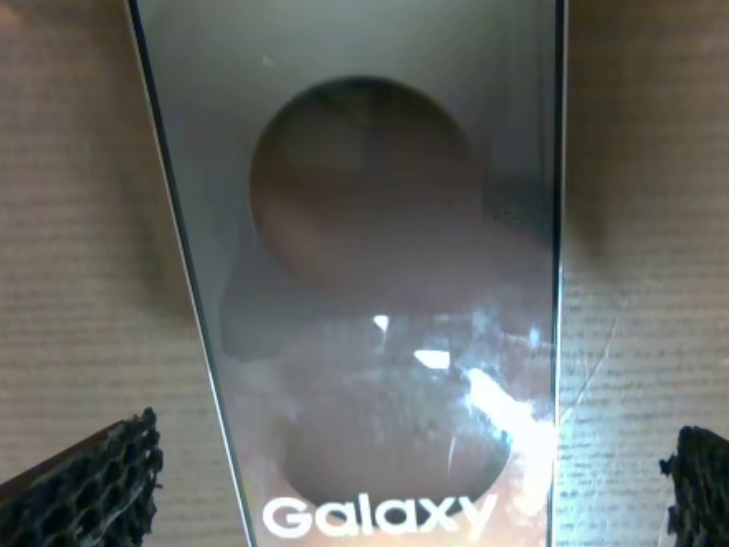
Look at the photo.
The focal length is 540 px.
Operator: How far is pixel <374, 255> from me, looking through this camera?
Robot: About 11.0 centimeters from the camera.
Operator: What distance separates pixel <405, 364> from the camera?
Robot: That's 11.8 centimeters.
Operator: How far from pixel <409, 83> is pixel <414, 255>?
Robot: They're about 3.3 centimeters apart.
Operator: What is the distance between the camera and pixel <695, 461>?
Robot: 8.6 centimeters from the camera.
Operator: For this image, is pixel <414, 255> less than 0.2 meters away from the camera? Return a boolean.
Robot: true
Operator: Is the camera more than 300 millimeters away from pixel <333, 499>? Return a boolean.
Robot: false
